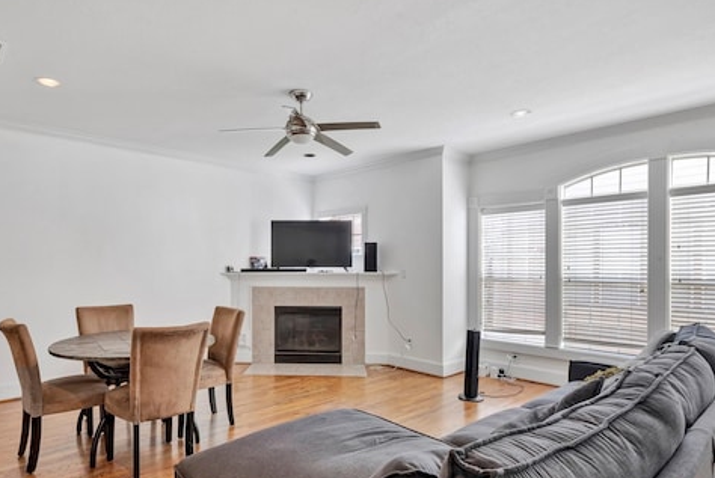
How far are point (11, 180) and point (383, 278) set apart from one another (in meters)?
4.04

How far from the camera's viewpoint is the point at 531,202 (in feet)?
16.6

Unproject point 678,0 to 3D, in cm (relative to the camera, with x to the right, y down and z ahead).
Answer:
(156, -117, 251)

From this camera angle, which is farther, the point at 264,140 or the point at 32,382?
the point at 264,140

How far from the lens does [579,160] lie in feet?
15.6

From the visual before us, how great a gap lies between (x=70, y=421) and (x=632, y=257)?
5075 millimetres

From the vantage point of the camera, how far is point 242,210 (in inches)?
229

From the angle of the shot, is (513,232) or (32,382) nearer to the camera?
(32,382)

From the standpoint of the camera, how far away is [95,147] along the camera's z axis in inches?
176

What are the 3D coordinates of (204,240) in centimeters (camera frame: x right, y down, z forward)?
(-188, 2, 537)

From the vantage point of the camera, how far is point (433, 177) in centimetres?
525

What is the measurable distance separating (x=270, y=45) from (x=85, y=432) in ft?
9.90

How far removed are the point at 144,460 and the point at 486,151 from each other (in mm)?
4589

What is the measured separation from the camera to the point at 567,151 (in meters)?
4.84

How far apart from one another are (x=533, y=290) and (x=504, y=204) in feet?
3.23

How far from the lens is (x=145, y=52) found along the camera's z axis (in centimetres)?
272

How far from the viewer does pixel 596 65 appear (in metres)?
3.23

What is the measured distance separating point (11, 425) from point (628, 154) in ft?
18.8

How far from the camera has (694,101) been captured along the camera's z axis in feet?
13.1

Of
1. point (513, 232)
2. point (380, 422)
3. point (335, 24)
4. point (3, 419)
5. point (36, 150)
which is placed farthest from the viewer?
point (513, 232)

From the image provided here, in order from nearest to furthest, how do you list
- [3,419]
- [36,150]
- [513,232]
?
1. [3,419]
2. [36,150]
3. [513,232]

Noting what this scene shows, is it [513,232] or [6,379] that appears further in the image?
[513,232]

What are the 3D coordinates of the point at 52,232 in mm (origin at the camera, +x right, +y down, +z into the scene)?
(-2976, -61, 4129)
